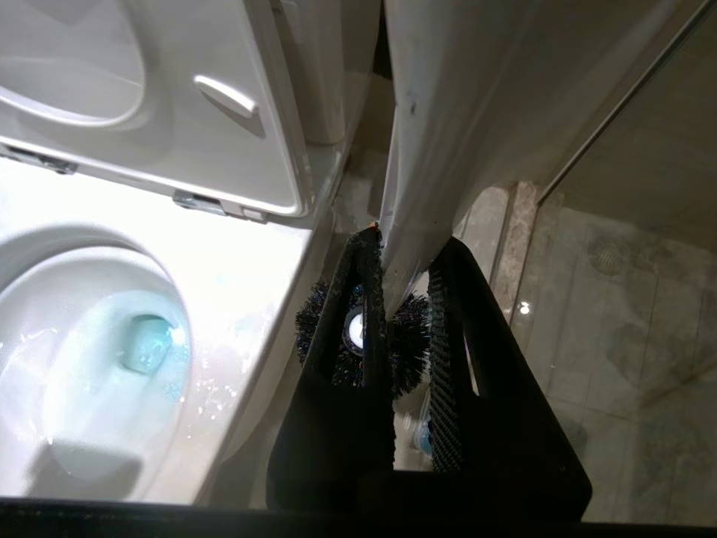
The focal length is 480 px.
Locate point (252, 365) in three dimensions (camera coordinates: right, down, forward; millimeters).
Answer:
(-100, 91, 452)

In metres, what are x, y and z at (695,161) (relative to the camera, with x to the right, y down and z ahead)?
(0.472, -0.150, 0.668)

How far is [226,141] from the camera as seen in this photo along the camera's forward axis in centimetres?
36.9

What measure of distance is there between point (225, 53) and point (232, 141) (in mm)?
89

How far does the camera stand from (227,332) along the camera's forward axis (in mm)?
461

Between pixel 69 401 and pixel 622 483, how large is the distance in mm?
827

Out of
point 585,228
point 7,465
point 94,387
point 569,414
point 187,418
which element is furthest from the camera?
point 585,228

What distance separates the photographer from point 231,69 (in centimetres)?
29.5

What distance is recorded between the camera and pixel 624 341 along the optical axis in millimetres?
838

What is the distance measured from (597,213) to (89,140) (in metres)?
0.822

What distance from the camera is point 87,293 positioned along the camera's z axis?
591 millimetres

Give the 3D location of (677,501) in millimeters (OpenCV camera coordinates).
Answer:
(511, 372, 764)

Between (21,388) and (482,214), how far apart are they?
772mm

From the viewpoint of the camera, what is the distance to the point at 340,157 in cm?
50.2

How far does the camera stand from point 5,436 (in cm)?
54.9

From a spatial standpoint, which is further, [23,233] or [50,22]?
[23,233]

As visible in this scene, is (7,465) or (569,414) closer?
(7,465)

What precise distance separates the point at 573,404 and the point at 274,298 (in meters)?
0.593

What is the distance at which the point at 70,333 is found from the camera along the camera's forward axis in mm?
599

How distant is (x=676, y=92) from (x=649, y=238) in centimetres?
40.1

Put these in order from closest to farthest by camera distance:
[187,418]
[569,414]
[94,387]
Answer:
1. [187,418]
2. [94,387]
3. [569,414]

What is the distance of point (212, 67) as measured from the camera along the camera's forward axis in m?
0.298

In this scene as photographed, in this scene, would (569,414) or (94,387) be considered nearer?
(94,387)
